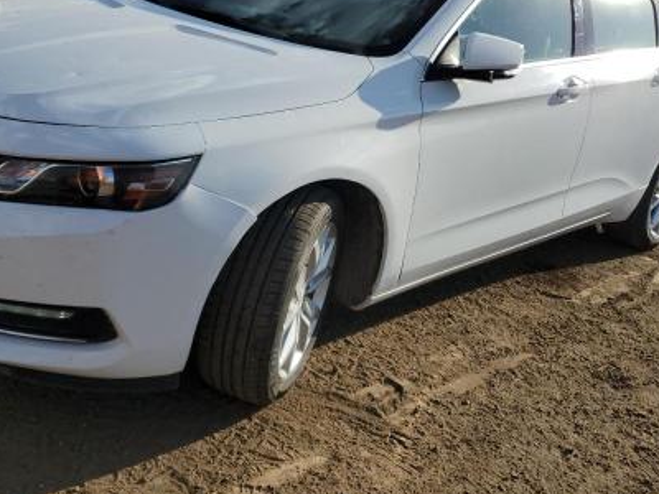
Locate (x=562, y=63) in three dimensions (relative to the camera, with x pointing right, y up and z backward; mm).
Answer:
(1007, 798, -4154)

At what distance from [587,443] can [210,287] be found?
1583 millimetres

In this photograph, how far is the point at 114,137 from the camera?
2.57 m

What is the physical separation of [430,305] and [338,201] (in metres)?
1.32

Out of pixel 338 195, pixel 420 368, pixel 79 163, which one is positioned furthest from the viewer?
pixel 420 368

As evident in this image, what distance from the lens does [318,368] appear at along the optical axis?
3.63 meters

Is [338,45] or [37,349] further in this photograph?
[338,45]

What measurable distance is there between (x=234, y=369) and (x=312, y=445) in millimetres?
385

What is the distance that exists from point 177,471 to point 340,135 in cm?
117

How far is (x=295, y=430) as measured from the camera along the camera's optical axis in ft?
10.5

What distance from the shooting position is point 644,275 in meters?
5.30

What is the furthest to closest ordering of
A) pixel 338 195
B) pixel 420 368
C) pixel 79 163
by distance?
pixel 420 368
pixel 338 195
pixel 79 163

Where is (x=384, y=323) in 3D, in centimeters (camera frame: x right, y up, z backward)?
(23, -33, -410)

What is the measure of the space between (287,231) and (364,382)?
913 mm

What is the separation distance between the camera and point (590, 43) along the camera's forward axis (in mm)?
4382

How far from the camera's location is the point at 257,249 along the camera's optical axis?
114 inches

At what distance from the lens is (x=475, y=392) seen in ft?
12.2

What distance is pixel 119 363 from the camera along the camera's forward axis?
8.88ft

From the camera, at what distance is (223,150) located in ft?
8.87

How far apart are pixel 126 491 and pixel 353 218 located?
1.24 m

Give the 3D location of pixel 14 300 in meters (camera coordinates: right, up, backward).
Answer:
(-0.89, -0.15, -2.62)

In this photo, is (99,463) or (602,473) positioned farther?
(602,473)
